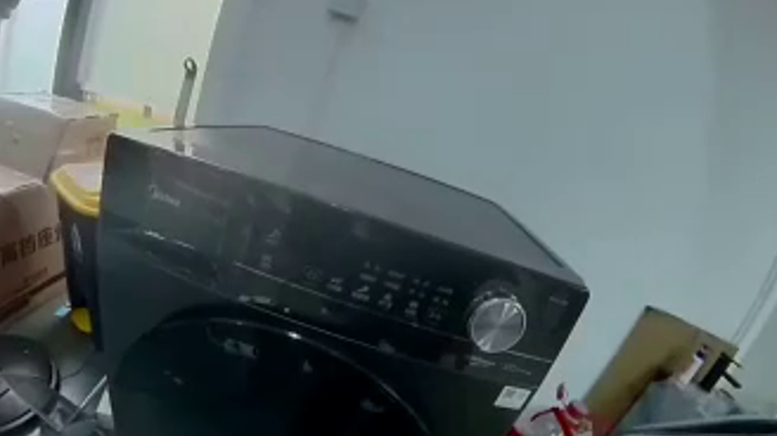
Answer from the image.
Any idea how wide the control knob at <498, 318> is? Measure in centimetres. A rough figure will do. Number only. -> 6
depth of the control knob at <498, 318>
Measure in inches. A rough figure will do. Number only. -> 14
